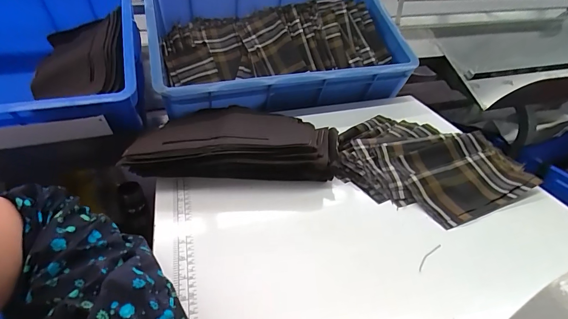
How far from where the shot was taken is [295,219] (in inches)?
16.95

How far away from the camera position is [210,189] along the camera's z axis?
47.5 centimetres

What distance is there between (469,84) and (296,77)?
609 millimetres

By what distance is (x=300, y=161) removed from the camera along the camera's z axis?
1.498 feet

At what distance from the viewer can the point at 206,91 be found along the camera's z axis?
57.8 cm

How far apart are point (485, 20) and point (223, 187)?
1223 mm

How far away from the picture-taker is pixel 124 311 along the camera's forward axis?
228 mm

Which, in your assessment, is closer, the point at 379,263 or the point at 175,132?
the point at 379,263

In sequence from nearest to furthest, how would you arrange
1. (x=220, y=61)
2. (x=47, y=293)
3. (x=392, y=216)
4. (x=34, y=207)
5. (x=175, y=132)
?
1. (x=47, y=293)
2. (x=34, y=207)
3. (x=392, y=216)
4. (x=175, y=132)
5. (x=220, y=61)

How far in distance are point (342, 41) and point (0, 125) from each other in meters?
0.625

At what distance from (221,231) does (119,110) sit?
295 mm

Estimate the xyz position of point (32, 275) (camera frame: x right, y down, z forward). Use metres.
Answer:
(-0.204, 0.094, 0.269)

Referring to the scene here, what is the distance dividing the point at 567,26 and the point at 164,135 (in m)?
1.616

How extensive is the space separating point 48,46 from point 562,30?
5.789 ft

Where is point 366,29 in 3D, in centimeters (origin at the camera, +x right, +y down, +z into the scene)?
(18.7, -29.5, 75.1)

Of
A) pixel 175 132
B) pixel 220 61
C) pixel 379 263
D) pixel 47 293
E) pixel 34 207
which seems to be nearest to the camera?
pixel 47 293

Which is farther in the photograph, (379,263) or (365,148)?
(365,148)

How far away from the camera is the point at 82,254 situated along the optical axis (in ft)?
0.904

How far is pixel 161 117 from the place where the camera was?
778 mm

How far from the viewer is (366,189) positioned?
472 millimetres

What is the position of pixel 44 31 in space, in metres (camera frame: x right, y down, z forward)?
(-0.520, -0.277, 0.718)

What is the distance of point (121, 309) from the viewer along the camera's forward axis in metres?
0.228

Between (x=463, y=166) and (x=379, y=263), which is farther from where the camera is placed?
(x=463, y=166)
